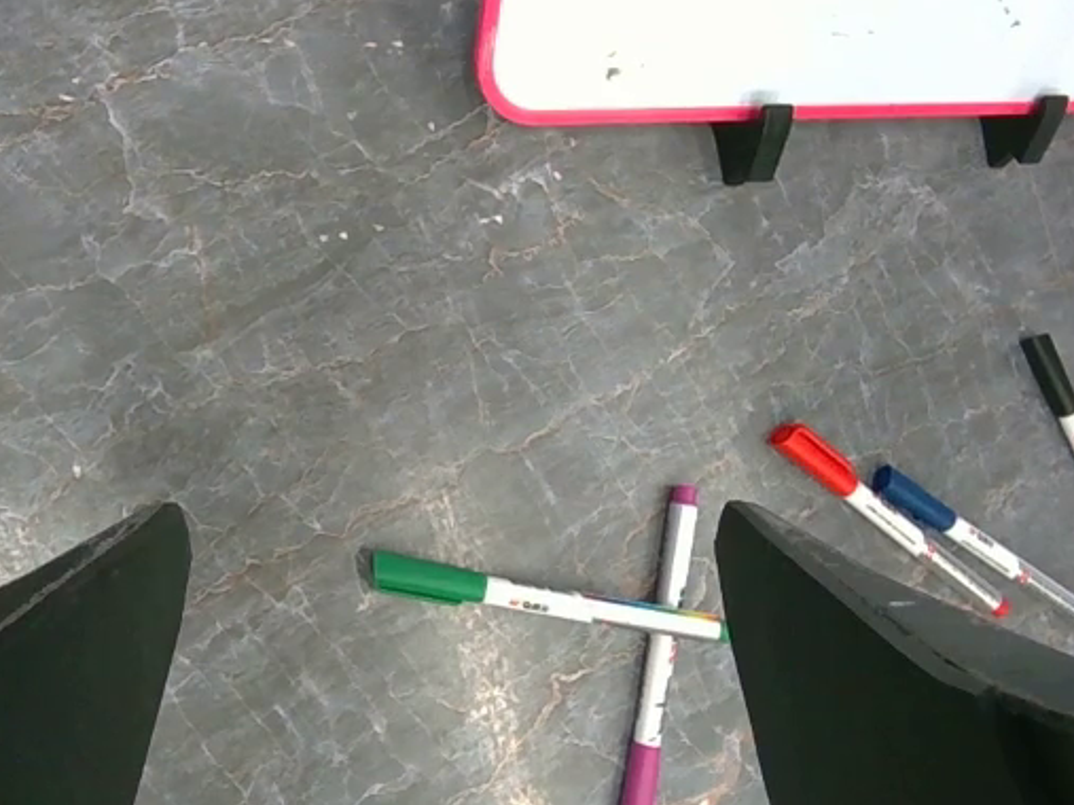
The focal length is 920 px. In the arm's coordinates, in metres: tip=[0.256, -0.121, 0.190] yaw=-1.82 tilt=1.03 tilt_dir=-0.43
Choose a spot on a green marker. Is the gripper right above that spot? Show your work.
Green marker: pixel (537, 598)
Where the gripper would land: (307, 521)
Gap right in the image ~ 0.080 m
Gap up in the image ~ -0.028 m
Image right, in the arm's axes = (cos(yaw), sin(yaw)) = (cos(-1.82), sin(-1.82)) = (-0.247, -0.969)
Image up, in the arm's axes = (-sin(yaw), cos(yaw)) = (0.969, -0.247)
Move = gap right * image right + gap up * image up = 0.080 * (-0.247, -0.969) + (-0.028) * (0.969, -0.247) = (-0.047, -0.071) m
Target = tip + move = (0.256, -0.121) + (-0.047, -0.071) = (0.209, -0.192) m
Length of the move = sqrt((-0.047)**2 + (-0.071)**2) = 0.085 m
Lined up (within 0.02 m)? 0.085 >= 0.02, so no
